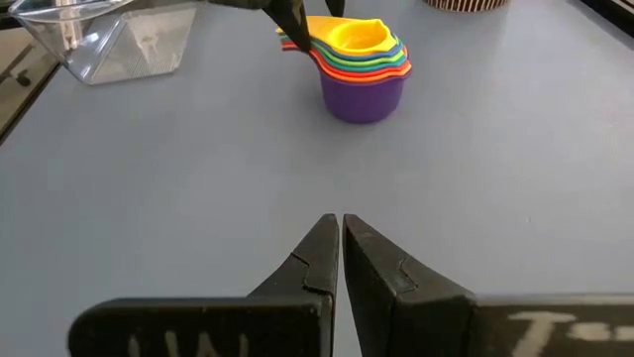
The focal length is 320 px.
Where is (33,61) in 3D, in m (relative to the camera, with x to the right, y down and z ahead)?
(-0.386, -0.164, 0.449)

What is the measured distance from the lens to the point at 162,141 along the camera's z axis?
327mm

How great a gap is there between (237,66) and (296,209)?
23.1 cm

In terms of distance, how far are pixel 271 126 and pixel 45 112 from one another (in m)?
0.283

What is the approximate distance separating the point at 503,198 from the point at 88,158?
14.79 inches

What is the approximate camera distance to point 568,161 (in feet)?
0.832

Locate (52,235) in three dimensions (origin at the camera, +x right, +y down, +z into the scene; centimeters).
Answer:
(-21.4, 4.5, 26.8)

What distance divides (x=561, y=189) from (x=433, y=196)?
0.301ft

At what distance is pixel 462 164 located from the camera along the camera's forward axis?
0.265 m

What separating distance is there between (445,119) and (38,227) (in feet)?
1.208

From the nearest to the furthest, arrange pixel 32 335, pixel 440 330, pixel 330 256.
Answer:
pixel 440 330 < pixel 330 256 < pixel 32 335

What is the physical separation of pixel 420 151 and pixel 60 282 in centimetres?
29.8

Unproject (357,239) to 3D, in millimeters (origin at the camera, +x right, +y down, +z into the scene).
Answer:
(12, 16, 87)

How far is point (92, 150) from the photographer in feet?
1.088

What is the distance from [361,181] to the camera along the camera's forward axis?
26.5cm

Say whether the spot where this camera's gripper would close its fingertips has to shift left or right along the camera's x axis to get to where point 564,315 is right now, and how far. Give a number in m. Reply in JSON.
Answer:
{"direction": "right", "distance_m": 0.018}

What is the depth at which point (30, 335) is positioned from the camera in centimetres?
21.7

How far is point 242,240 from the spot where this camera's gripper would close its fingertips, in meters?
0.150

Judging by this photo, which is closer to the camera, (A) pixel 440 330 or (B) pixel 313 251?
(A) pixel 440 330

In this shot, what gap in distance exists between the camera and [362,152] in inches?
11.27

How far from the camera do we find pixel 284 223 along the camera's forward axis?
0.249 metres

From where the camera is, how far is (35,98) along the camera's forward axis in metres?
0.403

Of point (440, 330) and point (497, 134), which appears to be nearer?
point (440, 330)

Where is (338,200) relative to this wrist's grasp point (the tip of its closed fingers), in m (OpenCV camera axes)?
(0.009, -0.003, 0.147)

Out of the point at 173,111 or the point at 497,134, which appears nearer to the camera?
the point at 497,134

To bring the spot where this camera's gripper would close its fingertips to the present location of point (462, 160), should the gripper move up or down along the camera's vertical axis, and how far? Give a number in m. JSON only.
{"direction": "up", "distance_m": 0.035}

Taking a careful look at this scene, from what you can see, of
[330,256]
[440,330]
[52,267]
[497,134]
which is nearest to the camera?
[440,330]
